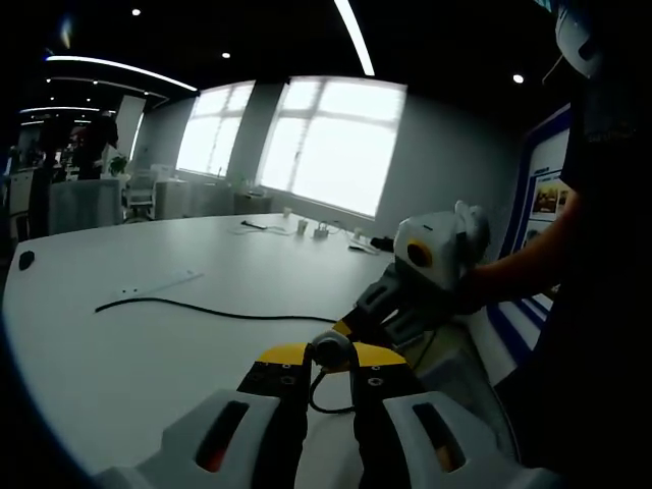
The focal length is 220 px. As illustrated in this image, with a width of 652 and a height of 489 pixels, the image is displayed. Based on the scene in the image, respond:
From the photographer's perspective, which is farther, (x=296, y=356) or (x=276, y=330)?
(x=276, y=330)

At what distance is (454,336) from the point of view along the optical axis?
6.528 ft

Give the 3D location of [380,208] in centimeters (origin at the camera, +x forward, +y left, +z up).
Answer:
(238.7, -58.1, 43.5)

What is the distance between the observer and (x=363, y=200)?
8.254ft

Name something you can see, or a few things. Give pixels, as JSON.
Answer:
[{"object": "small white plastic cable gland", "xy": [330, 349]}]

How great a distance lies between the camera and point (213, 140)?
10.898 ft

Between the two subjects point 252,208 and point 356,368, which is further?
point 252,208

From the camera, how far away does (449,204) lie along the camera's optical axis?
2065 mm

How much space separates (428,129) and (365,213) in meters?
1.286

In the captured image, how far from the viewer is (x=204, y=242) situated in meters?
0.823

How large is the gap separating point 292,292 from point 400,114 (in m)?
2.461

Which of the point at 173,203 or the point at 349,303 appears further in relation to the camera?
the point at 173,203

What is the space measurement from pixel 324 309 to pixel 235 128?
371.2 cm

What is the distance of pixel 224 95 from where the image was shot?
10.396 ft

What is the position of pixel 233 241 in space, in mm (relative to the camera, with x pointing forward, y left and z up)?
(948, 452, 21)

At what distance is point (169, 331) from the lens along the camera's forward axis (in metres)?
0.321

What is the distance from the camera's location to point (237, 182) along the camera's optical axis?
3028 millimetres

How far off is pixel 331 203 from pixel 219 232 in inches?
71.79
